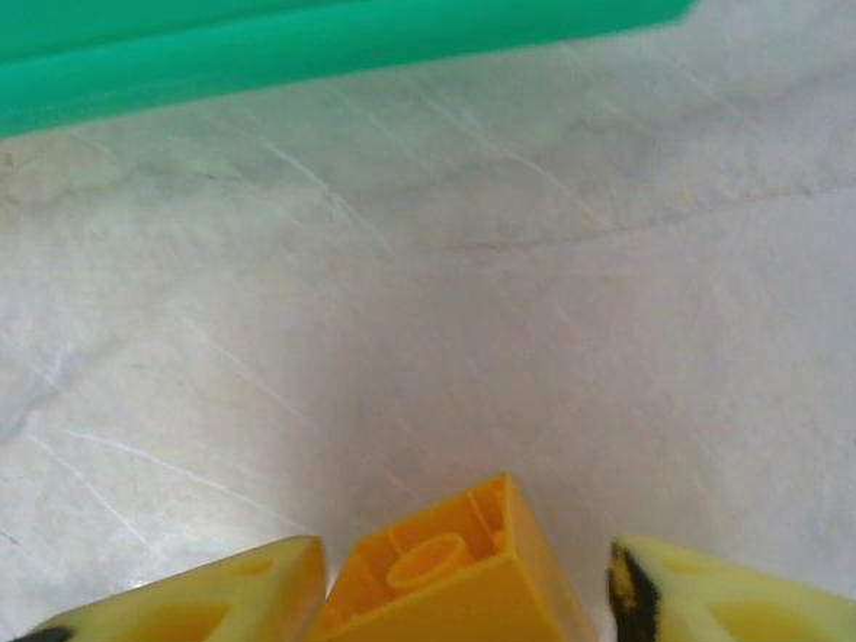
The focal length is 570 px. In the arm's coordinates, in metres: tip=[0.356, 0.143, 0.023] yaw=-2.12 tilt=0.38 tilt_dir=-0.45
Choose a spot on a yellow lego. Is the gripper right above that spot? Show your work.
Yellow lego: at (451, 603)
Where the gripper would land: (467, 565)
Offset right in the image ≈ -0.002 m
Offset up in the image ≈ 0.005 m (as if seen from straight overhead; perspective puts the point's pixel below the landing spot)
Image right, in the arm's axes = (cos(yaw), sin(yaw)) = (cos(-2.12), sin(-2.12)) = (-0.522, -0.853)
Image up, in the arm's axes = (-sin(yaw), cos(yaw)) = (0.853, -0.522)
Move = offset right · image right + offset up · image up = -0.002 · (-0.522, -0.853) + 0.005 · (0.853, -0.522) = (0.005, -0.001) m
Goal = tip + move = (0.356, 0.143) + (0.005, -0.001) = (0.361, 0.142) m
Length of the move = √(0.005² + (-0.001)²) = 0.005 m
Lined up (within 0.02 m)? 0.005 < 0.02, so yes
